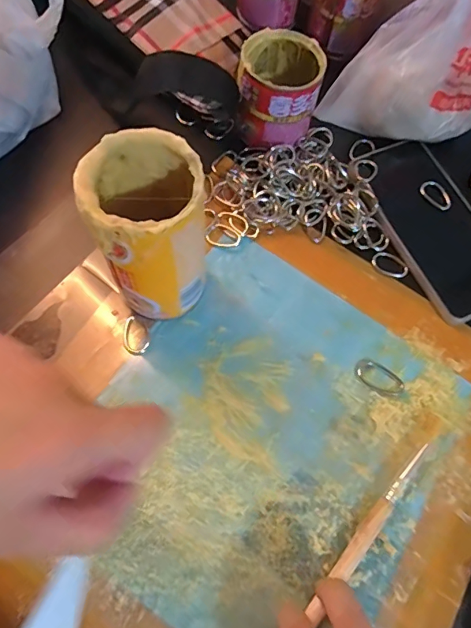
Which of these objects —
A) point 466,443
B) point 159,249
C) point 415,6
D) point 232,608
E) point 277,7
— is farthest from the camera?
point 277,7

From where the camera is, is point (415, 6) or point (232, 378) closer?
point (232, 378)

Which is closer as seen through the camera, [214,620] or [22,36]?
[214,620]

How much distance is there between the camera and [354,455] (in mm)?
308

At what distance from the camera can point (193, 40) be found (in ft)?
1.363

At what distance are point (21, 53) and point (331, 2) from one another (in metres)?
0.274

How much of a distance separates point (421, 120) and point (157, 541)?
377 millimetres

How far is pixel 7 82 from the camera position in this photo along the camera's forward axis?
36.1 centimetres

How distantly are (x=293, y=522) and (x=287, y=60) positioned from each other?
36.3 cm

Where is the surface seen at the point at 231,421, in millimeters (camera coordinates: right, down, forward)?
(-3, 74, 312)

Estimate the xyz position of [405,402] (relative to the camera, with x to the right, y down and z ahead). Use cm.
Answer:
(12.1, 6.3, 32.5)

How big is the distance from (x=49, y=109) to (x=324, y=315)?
296mm

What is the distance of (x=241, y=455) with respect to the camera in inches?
11.96

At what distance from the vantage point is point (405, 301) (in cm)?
35.7

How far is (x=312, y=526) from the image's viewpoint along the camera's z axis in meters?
0.290

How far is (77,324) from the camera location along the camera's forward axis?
0.334m

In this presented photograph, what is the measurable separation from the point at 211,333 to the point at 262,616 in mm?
181

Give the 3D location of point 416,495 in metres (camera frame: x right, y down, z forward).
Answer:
(0.120, 0.120, 0.302)

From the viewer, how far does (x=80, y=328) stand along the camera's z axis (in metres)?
0.333

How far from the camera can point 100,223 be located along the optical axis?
0.228 metres

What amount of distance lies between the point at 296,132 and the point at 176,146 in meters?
0.179

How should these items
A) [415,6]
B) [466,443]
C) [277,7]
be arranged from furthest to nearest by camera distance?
[277,7] > [415,6] > [466,443]

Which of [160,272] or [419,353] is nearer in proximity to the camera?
[160,272]
